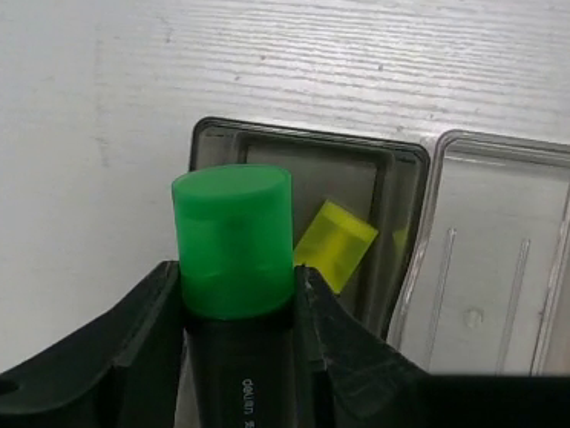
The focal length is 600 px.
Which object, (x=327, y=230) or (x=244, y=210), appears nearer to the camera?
(x=244, y=210)

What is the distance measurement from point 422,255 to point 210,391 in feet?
0.520

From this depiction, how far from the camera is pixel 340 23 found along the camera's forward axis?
258 millimetres

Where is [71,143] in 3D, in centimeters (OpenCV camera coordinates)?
(-9.9, -3.3, 27.5)

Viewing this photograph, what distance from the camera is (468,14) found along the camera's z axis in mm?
254

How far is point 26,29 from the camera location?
0.269m

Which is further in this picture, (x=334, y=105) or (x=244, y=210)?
(x=334, y=105)

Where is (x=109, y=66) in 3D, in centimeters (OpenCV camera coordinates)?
(-7.9, -6.7, 26.9)

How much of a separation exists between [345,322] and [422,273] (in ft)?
0.576

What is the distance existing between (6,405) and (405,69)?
22.6 cm

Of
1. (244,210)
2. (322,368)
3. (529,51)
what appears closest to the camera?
(322,368)

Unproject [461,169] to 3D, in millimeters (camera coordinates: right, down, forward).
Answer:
(76, -19, 263)

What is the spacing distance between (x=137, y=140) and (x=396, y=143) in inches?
4.56

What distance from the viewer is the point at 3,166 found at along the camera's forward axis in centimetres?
27.9

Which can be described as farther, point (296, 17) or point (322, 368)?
point (296, 17)

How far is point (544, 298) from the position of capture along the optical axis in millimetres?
268

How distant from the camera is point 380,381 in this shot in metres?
0.078

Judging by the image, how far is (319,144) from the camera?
264 mm

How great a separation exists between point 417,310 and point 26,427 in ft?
0.799

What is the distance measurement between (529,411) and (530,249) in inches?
9.85

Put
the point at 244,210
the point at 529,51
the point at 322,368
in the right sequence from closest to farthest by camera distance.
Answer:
the point at 322,368 → the point at 244,210 → the point at 529,51

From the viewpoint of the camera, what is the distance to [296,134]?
0.263m

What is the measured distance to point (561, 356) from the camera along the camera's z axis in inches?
10.66
